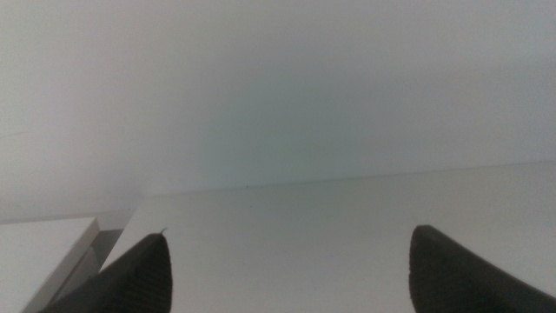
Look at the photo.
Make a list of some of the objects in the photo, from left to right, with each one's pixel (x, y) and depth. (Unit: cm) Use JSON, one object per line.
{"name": "white cabinet", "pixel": [36, 258], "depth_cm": 51.4}
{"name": "white cabinet", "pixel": [338, 246], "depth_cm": 49.0}

